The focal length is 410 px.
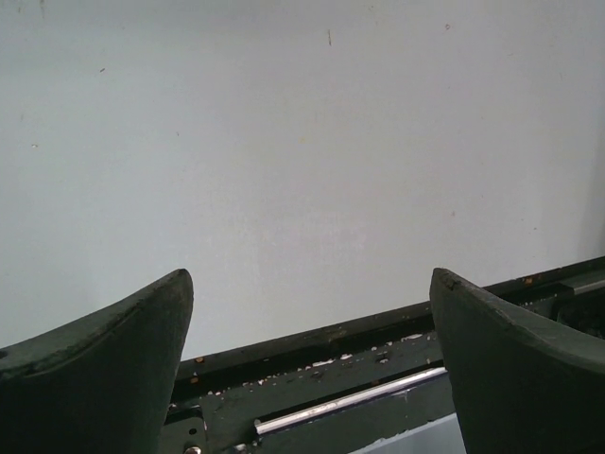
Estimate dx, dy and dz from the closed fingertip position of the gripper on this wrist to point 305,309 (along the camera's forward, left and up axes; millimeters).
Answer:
(203, 0, -53)

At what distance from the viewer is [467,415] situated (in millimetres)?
112

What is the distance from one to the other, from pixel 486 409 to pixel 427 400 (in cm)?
37.8

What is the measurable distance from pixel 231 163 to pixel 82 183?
0.315 feet

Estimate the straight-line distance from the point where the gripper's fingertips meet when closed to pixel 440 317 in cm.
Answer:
4.7

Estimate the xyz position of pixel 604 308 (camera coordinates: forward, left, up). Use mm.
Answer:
(489, -376, -102)

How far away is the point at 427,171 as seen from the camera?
1.167ft

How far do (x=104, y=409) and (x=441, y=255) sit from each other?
0.352 m

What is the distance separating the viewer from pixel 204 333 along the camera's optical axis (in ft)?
1.063

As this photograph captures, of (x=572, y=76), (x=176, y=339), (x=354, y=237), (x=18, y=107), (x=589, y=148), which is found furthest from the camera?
(x=589, y=148)

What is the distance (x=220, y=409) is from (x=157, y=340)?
265 millimetres

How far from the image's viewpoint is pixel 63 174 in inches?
10.15

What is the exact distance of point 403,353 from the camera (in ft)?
1.337

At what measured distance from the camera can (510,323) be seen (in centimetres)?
9.0

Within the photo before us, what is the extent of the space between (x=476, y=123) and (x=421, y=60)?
0.083m

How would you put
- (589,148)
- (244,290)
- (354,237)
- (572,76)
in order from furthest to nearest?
(589,148) > (572,76) > (354,237) > (244,290)

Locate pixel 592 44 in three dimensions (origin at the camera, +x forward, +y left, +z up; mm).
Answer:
(383, -281, 177)

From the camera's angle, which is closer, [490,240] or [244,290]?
[244,290]

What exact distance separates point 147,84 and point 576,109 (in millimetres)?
401

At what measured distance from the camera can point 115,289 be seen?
0.290m

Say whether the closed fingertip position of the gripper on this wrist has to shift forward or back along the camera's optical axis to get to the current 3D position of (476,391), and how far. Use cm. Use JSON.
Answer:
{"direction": "back", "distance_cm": 4.4}

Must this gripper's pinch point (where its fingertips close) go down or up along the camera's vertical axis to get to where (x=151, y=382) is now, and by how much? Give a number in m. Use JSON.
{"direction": "down", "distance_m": 0.024}

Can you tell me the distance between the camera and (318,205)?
1.075 feet

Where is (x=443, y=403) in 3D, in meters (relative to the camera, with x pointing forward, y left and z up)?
(0.447, -0.159, -0.198)

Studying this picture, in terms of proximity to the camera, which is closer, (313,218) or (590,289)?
(313,218)

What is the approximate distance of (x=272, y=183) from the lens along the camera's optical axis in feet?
1.010

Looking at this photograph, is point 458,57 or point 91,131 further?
point 458,57
